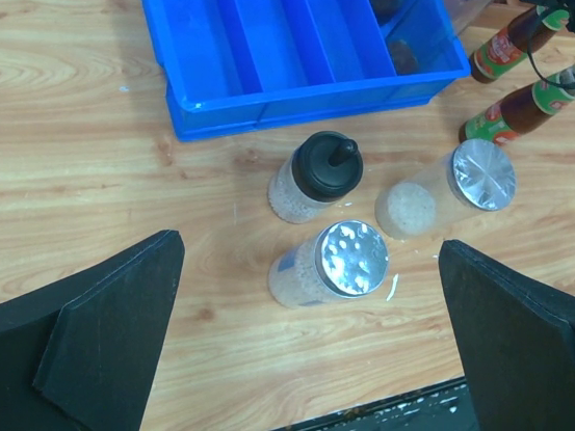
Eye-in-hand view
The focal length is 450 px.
**Question:** Could a parallel gripper set to 10 cm close around the shaker at 334,269? Reply YES or NO.
**Answer:** YES

**Question:** Can you tell how far the shaker at 334,269 is from the camera in centimetres? Digits only.
**Answer:** 32.8

**Question:** Give the depth of the blue bin relative to the camera. Give it in centimetres. Digits only.
**Answer:** 54.0

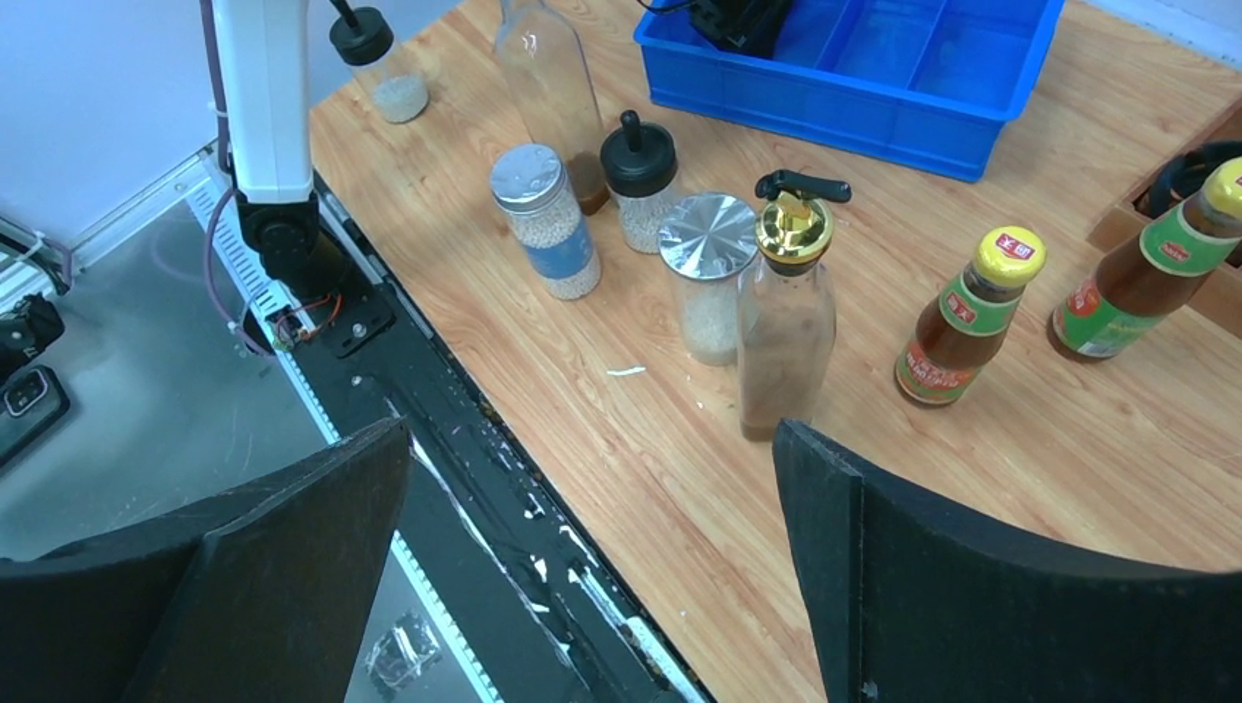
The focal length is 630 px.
**Question:** Can you tell how far the blue bin is from the camera in centimetres? Digits only.
**Answer:** 61.3

**Question:** Give the depth of the shaker at 636,153 relative to the camera. Give it in centimetres. Digits only.
**Answer:** 51.0

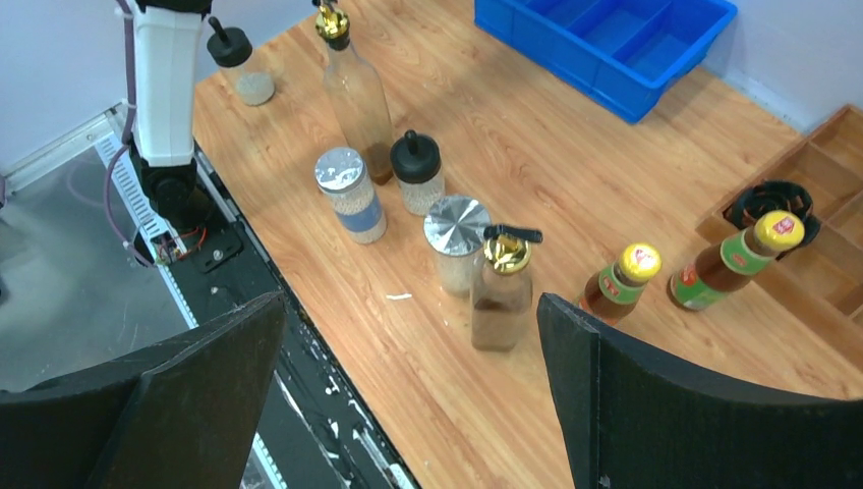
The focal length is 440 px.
**Question:** Can you tell how far the black-capped jar at 414,153 is from the camera in centimetres? Digits only.
**Answer:** 53.3

**Question:** Give the depth of the blue bin relative to the camera. Give it in centimetres. Digits only.
**Answer:** 64.8

